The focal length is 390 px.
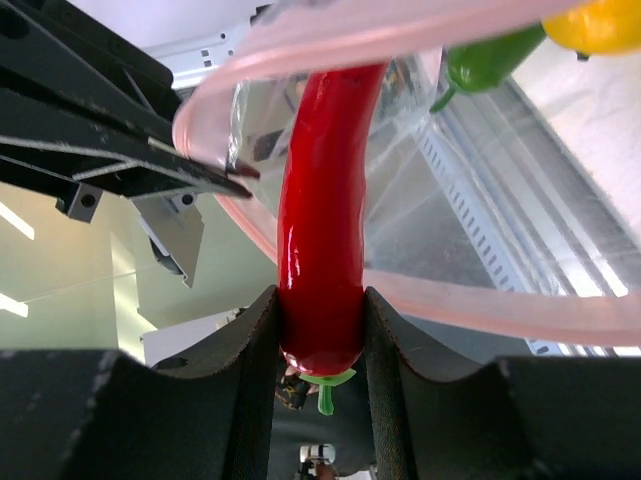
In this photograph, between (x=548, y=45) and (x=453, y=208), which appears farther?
(x=453, y=208)

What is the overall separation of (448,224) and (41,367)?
463mm

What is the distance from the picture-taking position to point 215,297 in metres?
1.78

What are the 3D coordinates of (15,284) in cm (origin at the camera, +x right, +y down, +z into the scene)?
(-114.7, 15.6, 143.3)

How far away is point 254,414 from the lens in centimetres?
5.7

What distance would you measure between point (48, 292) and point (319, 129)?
5.732 feet

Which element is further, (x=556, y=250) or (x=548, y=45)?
(x=556, y=250)

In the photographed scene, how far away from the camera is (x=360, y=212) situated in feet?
0.45

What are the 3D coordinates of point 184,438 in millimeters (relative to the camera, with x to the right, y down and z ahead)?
(-13, 19, 37)

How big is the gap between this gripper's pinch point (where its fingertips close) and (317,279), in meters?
0.02

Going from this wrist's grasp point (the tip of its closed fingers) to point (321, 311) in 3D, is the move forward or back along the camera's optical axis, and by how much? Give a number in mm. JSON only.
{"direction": "back", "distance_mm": 21}

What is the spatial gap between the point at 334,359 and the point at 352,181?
0.193ft

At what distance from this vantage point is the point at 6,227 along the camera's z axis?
4.357 ft

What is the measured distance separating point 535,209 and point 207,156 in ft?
0.91

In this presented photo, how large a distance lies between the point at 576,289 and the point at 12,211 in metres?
1.61

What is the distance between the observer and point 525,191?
0.32m

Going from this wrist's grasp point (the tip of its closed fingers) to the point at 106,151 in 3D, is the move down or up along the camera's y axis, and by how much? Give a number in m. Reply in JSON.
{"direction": "up", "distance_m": 0.047}

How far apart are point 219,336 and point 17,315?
1.85 meters

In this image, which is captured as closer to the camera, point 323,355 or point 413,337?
point 413,337

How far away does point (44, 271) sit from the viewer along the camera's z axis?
4.748ft

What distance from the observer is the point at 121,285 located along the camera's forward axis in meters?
1.58

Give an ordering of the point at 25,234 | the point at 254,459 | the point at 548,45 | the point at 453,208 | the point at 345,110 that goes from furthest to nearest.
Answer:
the point at 25,234 → the point at 453,208 → the point at 548,45 → the point at 345,110 → the point at 254,459

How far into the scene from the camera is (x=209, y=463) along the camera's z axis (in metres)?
0.04

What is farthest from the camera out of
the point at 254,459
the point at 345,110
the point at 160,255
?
the point at 160,255

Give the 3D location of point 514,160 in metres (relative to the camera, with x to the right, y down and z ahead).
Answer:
(0.157, -0.068, 0.323)

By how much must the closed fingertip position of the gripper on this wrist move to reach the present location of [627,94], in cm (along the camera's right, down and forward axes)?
(17.0, -10.0, 6.7)

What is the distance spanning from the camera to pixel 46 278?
1.46 metres
